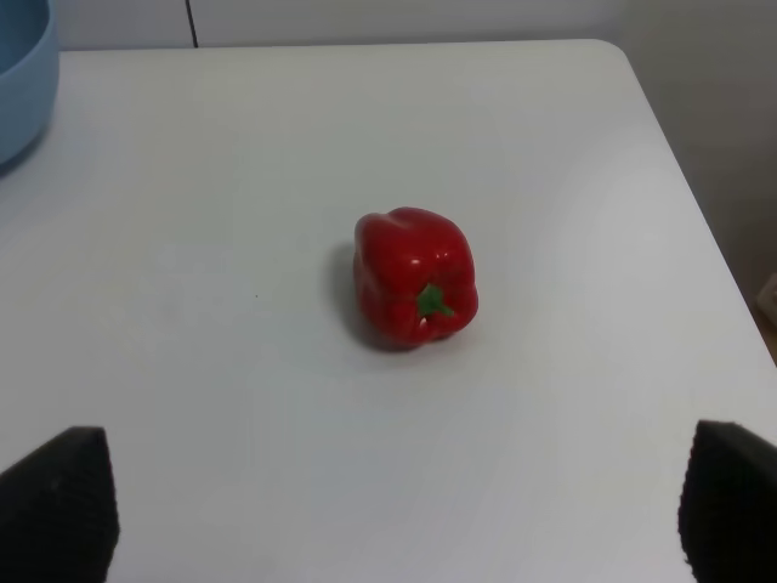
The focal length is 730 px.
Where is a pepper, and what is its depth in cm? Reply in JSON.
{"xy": [414, 267], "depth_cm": 41.3}
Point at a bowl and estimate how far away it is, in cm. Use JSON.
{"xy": [28, 30], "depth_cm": 53.4}
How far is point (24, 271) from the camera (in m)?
0.48
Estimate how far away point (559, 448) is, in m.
0.41
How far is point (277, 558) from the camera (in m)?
0.37
